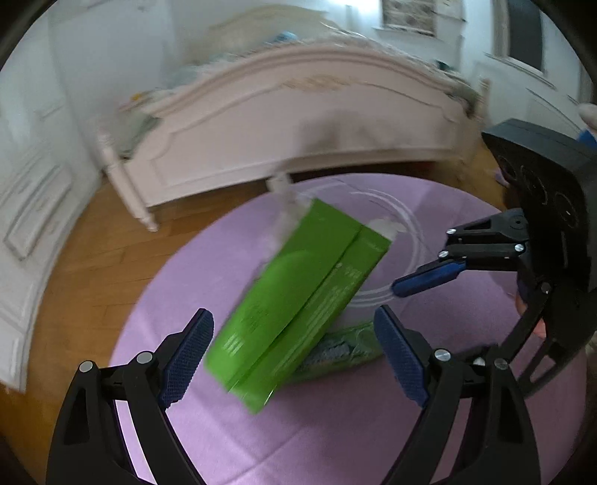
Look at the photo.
Prompt: Where in the image can you see a green carton? Answer "null" if you can't see it.
Response: (298, 298)

Prompt: How far from the camera would you say the point at (102, 194) is in inches? Round it. Don't use digits.
Response: Sixty-one inches.

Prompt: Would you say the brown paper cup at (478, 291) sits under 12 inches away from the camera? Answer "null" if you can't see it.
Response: null

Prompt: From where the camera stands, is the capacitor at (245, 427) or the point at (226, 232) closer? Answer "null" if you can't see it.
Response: null

Prompt: Give me the range from the camera to the point at (258, 227). Use inches. Round it. Don't use digits.
Response: Eight inches.

Prompt: Depth of the point at (398, 101) minus depth of the round purple rug at (335, 440) in inches? Round it. Don't use digits. Answer "null" if you can't see it.
Response: Twenty-seven inches.

